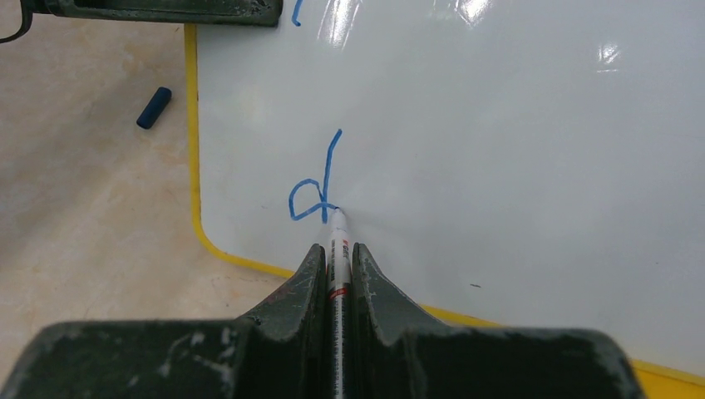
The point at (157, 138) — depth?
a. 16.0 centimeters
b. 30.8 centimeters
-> b.
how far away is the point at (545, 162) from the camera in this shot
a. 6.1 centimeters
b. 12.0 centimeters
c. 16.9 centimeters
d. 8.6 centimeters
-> c.
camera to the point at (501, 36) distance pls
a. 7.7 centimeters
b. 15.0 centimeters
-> b.
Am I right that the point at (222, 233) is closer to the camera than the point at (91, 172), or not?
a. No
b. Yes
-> b.
